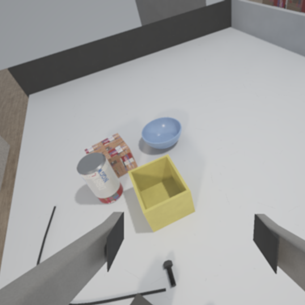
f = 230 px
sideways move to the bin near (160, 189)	4.9 centimeters to the left
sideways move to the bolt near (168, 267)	2.4 centimeters to the left
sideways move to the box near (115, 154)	16.4 centimeters to the left
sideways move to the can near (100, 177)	17.5 centimeters to the left
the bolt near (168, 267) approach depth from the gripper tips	23.9 centimeters
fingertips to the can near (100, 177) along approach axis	33.2 centimeters
